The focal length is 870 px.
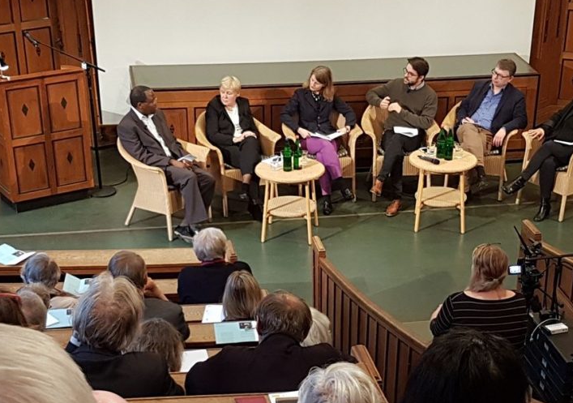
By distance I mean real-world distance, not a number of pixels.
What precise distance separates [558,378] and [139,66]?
581cm

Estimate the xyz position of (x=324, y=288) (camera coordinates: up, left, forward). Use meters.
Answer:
(-0.50, -0.22, 5.04)

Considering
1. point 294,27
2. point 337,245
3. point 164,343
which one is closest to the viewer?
point 164,343

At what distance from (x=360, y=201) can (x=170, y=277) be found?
2359mm

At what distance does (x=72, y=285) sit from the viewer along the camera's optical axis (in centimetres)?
501

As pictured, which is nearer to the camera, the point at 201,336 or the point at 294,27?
the point at 201,336

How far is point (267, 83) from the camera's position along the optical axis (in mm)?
7790

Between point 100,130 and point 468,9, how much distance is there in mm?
3795

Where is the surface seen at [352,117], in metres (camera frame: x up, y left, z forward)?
(0.71, -0.56, 7.40)

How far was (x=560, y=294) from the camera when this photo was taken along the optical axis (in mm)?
5122

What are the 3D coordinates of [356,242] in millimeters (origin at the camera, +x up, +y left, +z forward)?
(-314, -540, 6704)

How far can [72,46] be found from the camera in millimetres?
8211

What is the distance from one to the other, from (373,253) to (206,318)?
7.51 feet

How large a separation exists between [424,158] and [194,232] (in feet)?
6.27

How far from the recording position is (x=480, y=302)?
13.2 ft

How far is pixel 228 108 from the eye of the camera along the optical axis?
7.25 metres

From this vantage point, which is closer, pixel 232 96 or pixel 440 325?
pixel 440 325

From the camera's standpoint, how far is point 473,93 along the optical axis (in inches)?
299

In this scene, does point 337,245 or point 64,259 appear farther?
point 337,245

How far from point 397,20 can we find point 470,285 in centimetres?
487

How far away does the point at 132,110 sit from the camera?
22.5 ft

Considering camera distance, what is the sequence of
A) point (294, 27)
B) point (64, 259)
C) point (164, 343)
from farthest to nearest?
1. point (294, 27)
2. point (64, 259)
3. point (164, 343)

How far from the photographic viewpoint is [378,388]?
300cm
